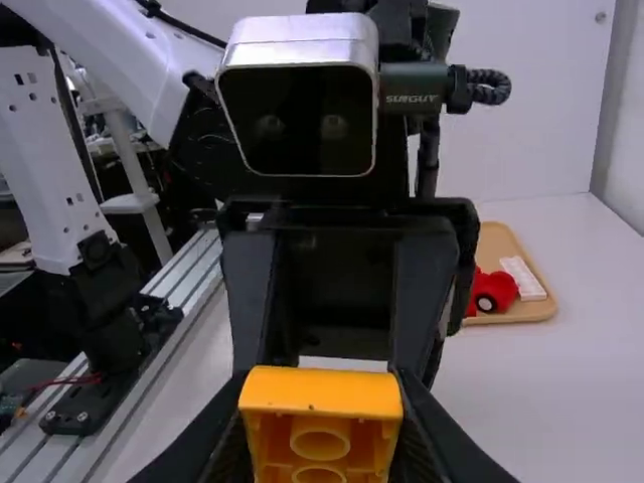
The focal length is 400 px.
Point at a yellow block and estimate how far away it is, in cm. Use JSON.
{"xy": [320, 427], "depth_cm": 7.5}
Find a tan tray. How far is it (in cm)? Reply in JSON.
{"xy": [497, 240], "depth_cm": 65.4}
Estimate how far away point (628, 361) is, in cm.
41.0
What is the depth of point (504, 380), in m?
0.415
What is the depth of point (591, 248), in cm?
60.3
